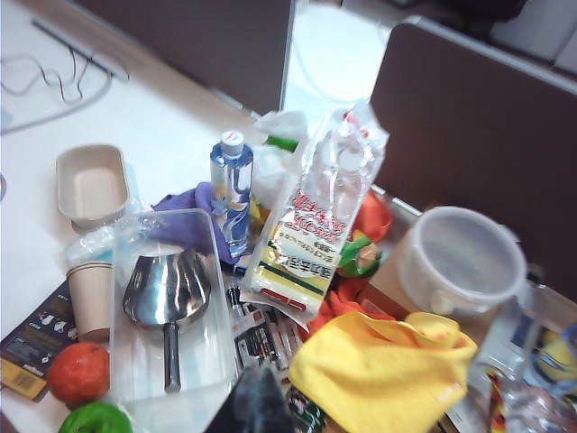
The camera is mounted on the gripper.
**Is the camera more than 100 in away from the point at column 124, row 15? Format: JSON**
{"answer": false}

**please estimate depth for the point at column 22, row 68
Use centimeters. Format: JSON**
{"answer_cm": 100.7}

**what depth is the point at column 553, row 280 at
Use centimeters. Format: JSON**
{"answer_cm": 70.4}

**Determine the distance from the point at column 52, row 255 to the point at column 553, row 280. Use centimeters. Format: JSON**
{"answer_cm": 84.0}

